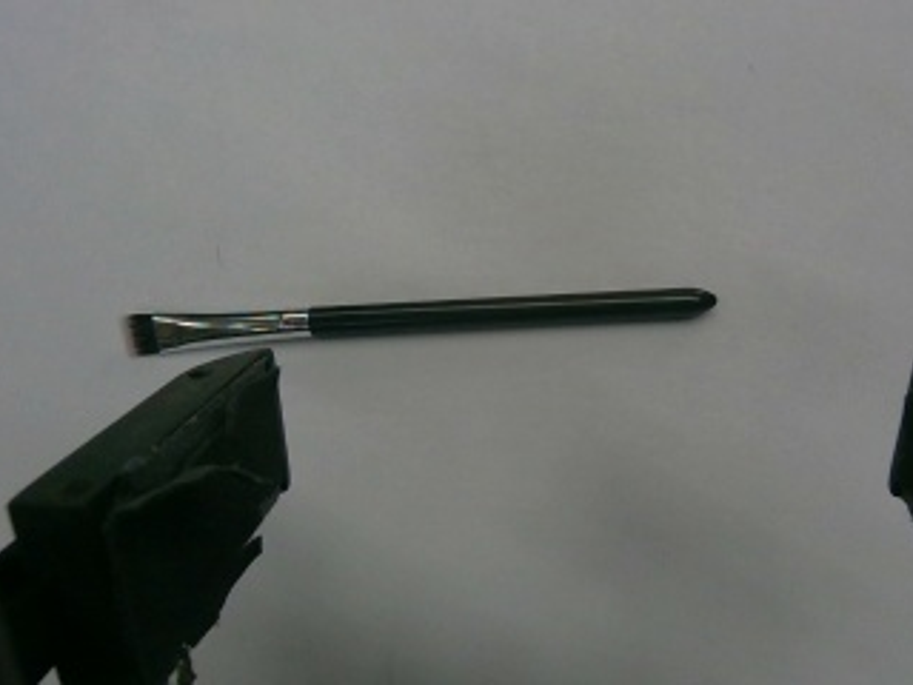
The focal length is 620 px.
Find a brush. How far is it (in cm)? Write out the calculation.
Pixel: (423, 318)
Endpoints: (130, 335), (714, 306)
Apparent size = sqrt((714 - 130)^2 + (335 - 306)^2) = 585 px
True size: about 15.1 cm
Depth = focal length * true size / apparent size = 620 * 15.1 / 585 = 16.0 cm
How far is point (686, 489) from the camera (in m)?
0.151
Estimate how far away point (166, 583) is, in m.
0.064
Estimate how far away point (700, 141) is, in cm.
17.9
